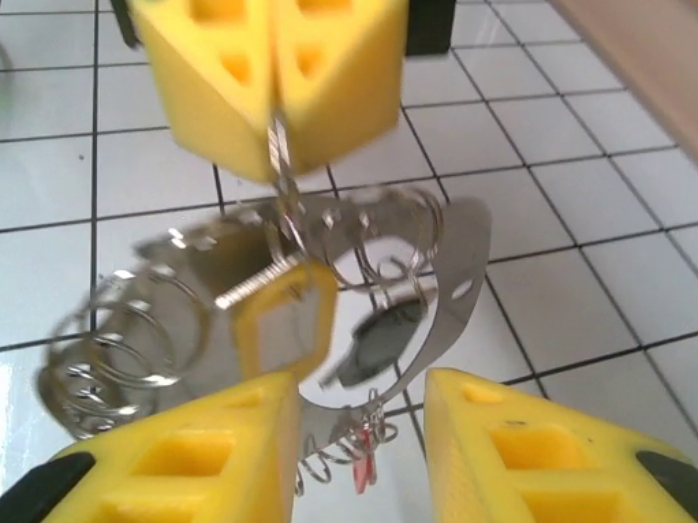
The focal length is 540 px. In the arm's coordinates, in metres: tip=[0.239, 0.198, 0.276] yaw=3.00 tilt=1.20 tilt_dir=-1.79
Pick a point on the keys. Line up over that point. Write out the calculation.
Keys: pixel (284, 320)
Where the gripper would land: below the image
Gap right in the image ≈ -0.015 m
Gap up in the image ≈ 0.017 m
Image right, in the arm's axes = (cos(yaw), sin(yaw)) = (cos(3.00), sin(3.00)) = (-0.990, 0.141)
Image up, in the arm's axes = (-sin(yaw), cos(yaw)) = (-0.141, -0.990)
Move = gap right × image right + gap up × image up = -0.015 × (-0.990, 0.141) + 0.017 × (-0.141, -0.990) = (0.012, -0.019) m
Target = tip + move = (0.239, 0.198) + (0.012, -0.019) = (0.251, 0.179) m
Distance to move = √(0.012² + (-0.019)²) = 0.022 m
Lined up already (within 0.02 m)? 0.022 ≥ 0.02, so no
